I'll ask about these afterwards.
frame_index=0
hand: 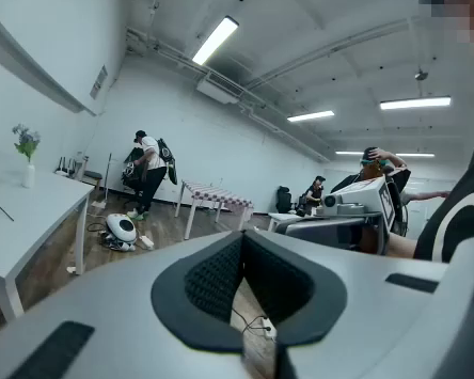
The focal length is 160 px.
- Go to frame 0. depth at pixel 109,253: 1.38 metres
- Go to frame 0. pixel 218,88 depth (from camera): 2.90 metres
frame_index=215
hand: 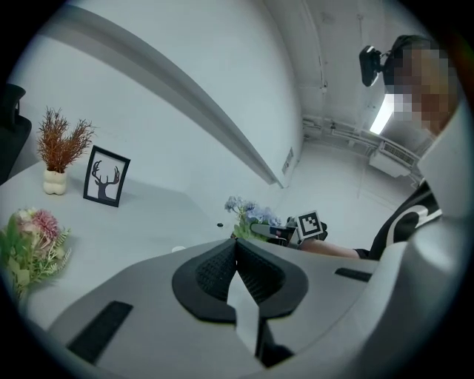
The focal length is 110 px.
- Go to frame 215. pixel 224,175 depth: 1.20 metres
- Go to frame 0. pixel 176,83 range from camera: 3.00 metres
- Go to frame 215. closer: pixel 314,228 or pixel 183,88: pixel 314,228
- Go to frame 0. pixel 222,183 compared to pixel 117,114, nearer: pixel 117,114
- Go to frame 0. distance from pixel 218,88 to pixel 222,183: 2.29 metres
